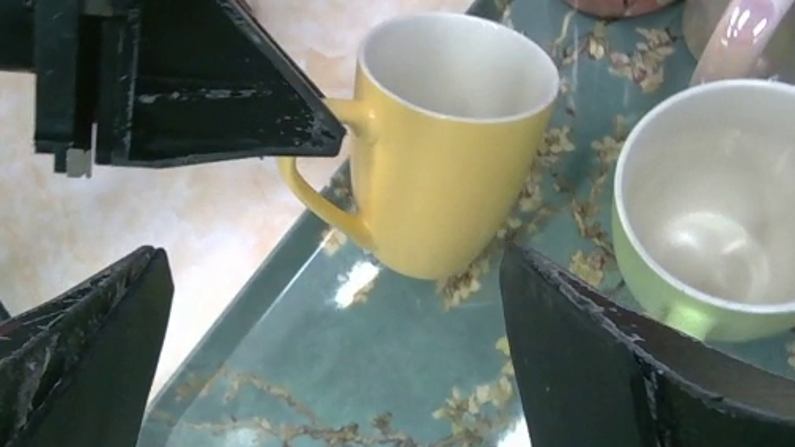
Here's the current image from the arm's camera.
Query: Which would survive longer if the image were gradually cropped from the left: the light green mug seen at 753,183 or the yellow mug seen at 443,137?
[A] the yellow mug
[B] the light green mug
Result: [B] the light green mug
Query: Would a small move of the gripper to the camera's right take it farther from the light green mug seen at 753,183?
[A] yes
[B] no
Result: [B] no
